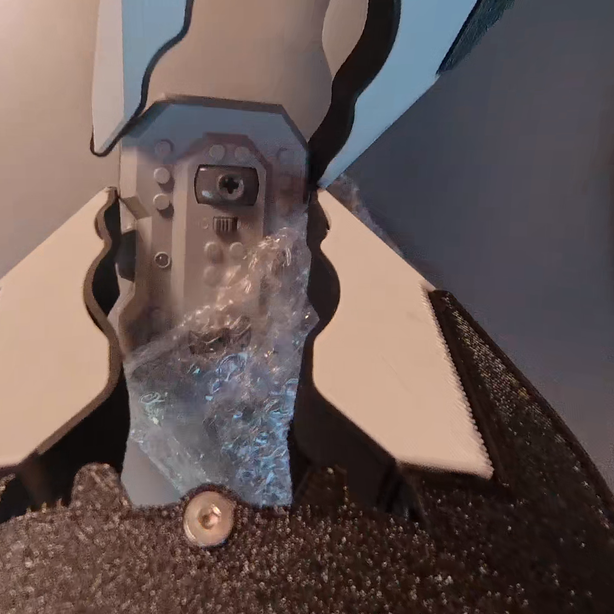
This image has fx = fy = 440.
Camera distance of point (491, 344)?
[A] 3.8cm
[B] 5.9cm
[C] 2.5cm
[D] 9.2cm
D
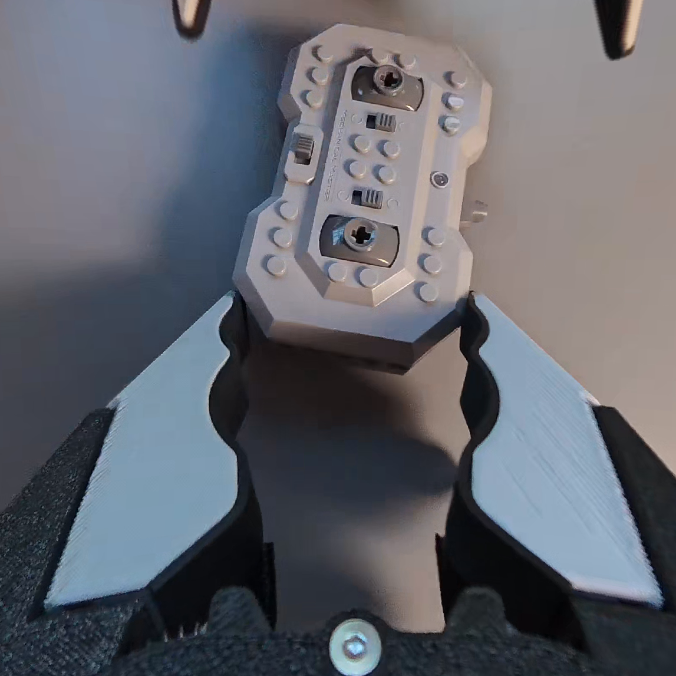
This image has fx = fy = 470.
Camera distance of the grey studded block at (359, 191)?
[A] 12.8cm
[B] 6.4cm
A
